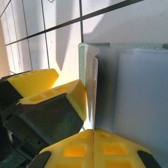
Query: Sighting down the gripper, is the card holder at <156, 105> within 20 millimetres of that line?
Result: No
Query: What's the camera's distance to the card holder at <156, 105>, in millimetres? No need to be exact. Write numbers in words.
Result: Eighty-seven millimetres
